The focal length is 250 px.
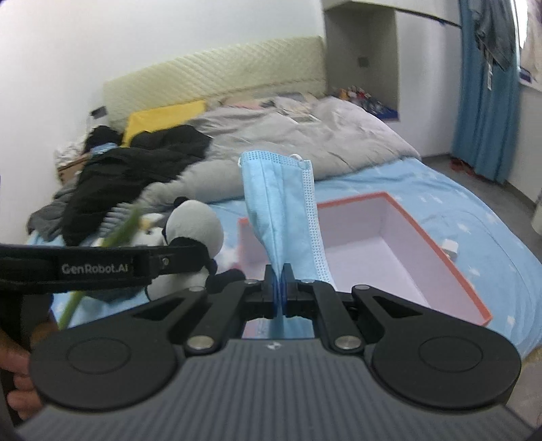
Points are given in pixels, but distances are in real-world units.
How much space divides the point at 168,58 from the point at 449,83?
90.87 inches

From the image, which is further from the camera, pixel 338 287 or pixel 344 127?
pixel 344 127

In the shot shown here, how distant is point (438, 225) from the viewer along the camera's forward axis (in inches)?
21.19

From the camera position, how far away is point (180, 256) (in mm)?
157

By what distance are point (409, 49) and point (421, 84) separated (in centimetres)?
30.4

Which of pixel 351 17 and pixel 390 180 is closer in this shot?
pixel 390 180

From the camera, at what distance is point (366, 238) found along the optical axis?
1.744ft

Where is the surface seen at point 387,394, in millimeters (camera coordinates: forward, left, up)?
(37, -23, -37)

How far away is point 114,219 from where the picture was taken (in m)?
0.464

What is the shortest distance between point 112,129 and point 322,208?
2.009 m

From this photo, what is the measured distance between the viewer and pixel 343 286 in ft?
1.459

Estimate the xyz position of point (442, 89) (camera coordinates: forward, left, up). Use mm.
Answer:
(1556, -1376, 1000)

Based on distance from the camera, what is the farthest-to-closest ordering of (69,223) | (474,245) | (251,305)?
(69,223) → (474,245) → (251,305)

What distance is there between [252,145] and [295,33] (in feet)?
4.733

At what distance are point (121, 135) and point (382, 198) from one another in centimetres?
193.4

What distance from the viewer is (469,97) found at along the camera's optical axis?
5.028ft

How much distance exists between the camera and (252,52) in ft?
5.358

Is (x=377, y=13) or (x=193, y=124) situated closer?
(x=193, y=124)

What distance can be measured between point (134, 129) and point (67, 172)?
68.8 cm

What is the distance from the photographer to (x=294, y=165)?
189 millimetres

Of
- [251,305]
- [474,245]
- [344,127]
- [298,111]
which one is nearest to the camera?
[251,305]

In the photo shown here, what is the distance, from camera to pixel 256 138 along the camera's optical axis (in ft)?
3.106

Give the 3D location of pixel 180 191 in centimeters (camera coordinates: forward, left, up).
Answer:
(69.4, 27.7, 5.5)
